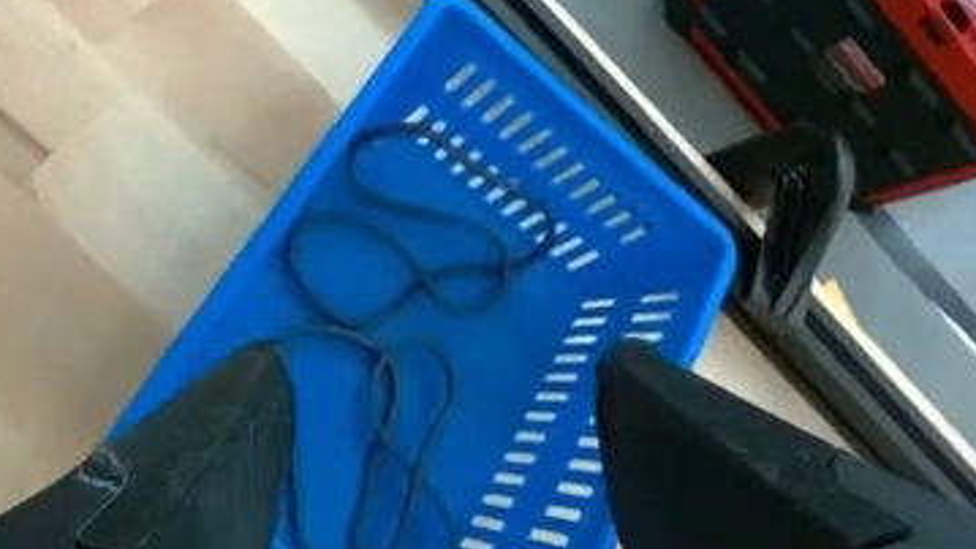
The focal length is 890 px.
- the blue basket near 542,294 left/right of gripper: right
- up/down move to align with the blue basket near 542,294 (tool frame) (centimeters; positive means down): 6.3
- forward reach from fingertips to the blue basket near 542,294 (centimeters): 16.2
